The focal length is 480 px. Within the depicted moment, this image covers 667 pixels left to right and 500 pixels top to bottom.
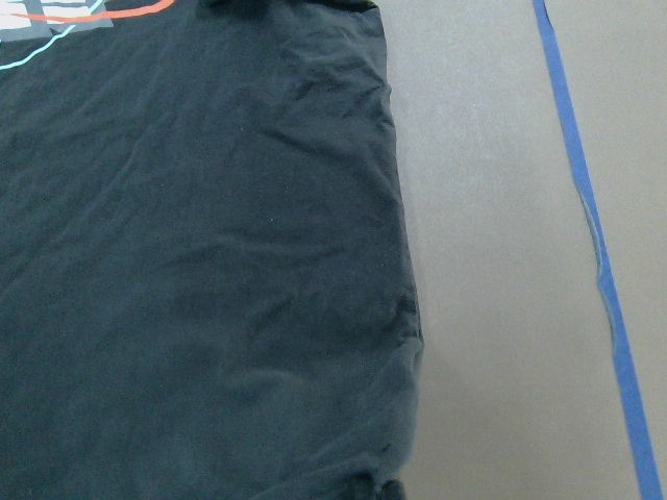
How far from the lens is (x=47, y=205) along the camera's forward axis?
325 mm

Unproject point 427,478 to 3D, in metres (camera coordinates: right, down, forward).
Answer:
(0.046, 0.115, 0.241)

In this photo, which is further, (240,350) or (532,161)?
(532,161)

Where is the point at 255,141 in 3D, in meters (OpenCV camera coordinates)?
(-0.053, -0.073, 0.326)

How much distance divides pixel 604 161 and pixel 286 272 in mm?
205

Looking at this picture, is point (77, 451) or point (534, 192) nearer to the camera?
point (77, 451)

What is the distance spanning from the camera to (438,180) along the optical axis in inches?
11.89

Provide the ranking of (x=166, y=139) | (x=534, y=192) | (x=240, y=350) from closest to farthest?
(x=240, y=350) < (x=534, y=192) < (x=166, y=139)

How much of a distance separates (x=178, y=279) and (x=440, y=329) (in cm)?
15.8

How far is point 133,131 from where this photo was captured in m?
0.340

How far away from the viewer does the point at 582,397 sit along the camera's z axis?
24.7cm

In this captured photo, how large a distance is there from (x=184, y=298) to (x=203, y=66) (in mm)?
177

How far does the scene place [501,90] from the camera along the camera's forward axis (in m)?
0.322

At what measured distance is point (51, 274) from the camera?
305 millimetres

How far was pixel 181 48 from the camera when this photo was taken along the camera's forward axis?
363mm

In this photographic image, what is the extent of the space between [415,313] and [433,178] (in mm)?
89

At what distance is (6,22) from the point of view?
398 millimetres

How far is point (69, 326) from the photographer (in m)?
0.290

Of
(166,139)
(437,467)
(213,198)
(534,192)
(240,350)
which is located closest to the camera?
(437,467)

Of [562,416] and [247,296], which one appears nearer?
[562,416]

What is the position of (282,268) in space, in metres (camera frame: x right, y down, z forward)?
(-0.031, 0.012, 0.289)

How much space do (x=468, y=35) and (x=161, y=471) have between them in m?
0.339

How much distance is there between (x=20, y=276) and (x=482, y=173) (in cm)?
30.0
